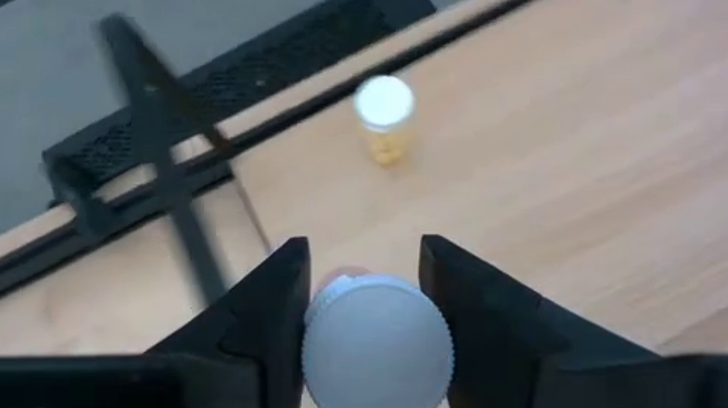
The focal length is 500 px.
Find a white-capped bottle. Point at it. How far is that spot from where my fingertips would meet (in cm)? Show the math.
Where the fingertips would meet: pixel (364, 260), depth ≈ 11.0 cm
White-capped bottle: pixel (376, 350), depth ≈ 8.0 cm
Ahead = object depth - fingertip depth = 8.0 - 11.0 = -3.0 cm
Right of the fingertips ≈ -0.1 cm
Down from the fingertips ≈ 1.0 cm
Straight-line distance = √(ahead² + right² + down²) = √((-3.0)² + (-0.1)² + 1.0²) = 3.2 cm
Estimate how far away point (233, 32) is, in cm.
145.1
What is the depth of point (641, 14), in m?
0.295
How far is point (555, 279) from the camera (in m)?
0.255
